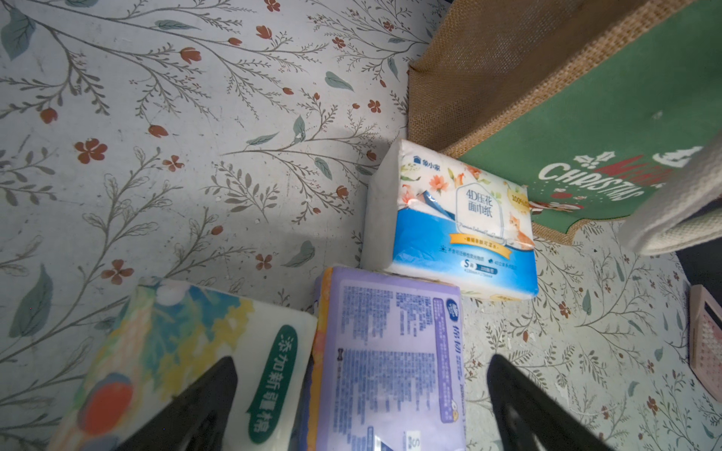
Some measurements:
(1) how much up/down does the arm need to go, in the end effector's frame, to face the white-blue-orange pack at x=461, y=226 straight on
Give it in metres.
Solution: up by 0.006
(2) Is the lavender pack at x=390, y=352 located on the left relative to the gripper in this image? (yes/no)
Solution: no
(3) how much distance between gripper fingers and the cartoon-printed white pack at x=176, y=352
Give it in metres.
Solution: 0.081
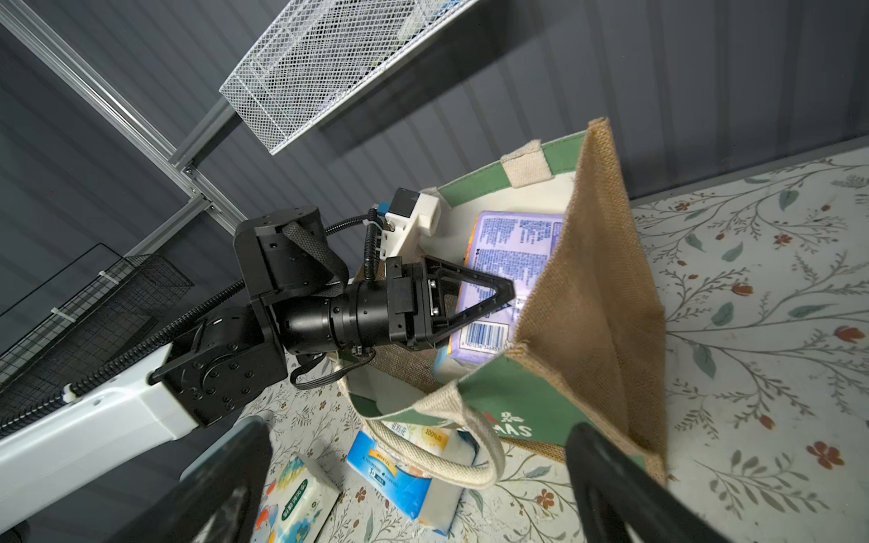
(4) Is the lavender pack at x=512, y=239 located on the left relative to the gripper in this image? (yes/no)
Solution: no
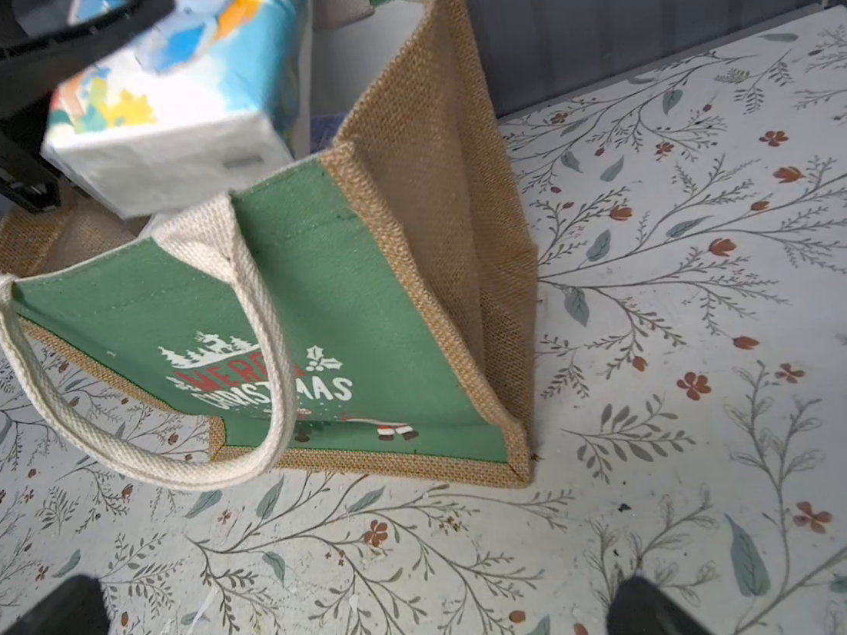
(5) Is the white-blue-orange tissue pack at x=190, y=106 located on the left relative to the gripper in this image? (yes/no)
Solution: yes
